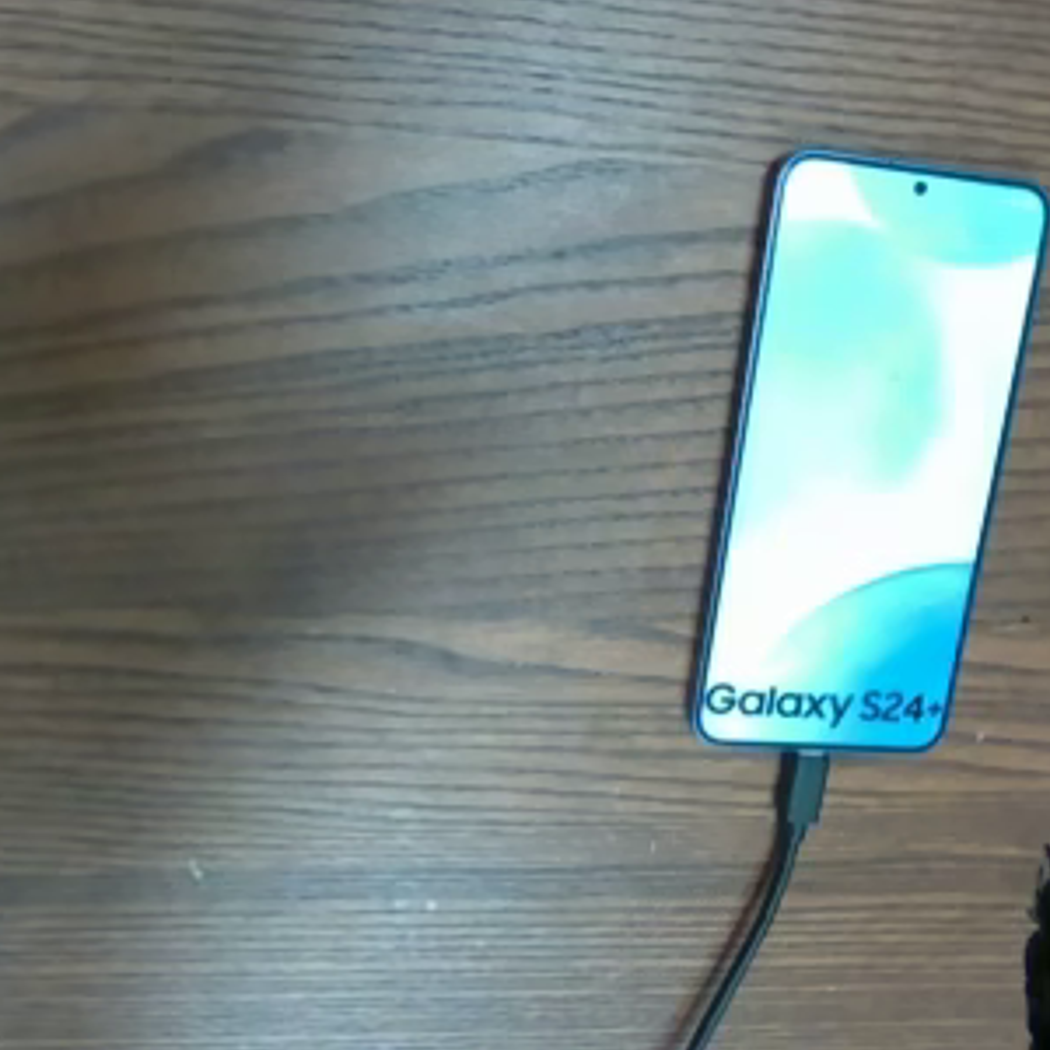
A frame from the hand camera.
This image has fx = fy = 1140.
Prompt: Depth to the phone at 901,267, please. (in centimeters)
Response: ~28.9 cm

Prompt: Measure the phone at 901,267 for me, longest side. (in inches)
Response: ~6.2 in

